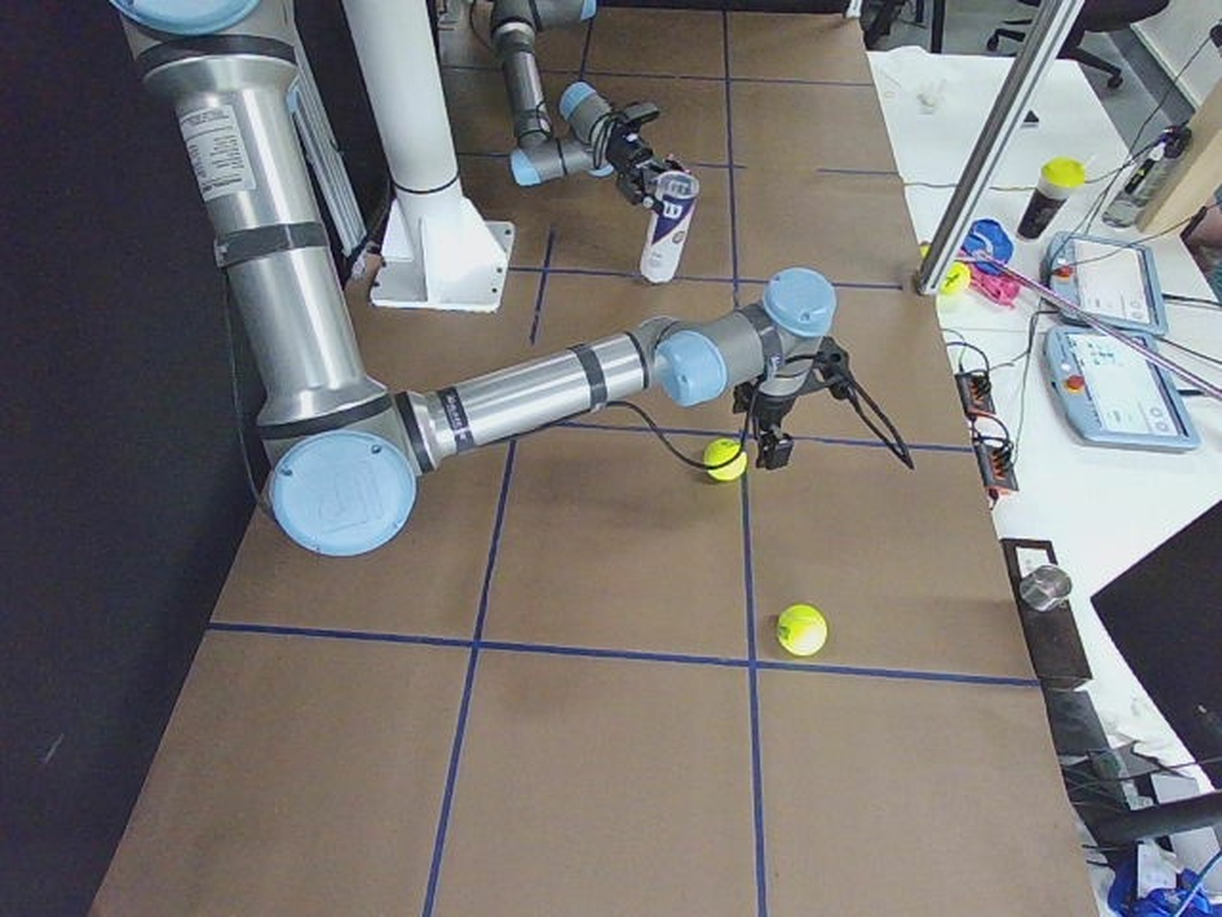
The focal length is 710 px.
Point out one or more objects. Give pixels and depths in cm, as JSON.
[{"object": "Wilson tennis ball can", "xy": [676, 190], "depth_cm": 129.1}, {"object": "metal cup", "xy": [1041, 589], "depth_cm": 107.6}, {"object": "aluminium frame post", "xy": [1047, 35], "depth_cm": 102.4}, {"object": "blue cloth", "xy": [988, 243], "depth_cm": 167.0}, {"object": "spare tennis balls on desk", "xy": [955, 281], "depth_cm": 155.2}, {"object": "dark bottle yellow lid", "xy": [1060, 174], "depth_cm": 156.0}]
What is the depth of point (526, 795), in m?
0.911
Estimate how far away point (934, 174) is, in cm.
184.6
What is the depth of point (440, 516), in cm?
114.2
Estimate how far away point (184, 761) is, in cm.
93.2
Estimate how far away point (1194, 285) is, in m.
1.618
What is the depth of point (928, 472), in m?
1.193
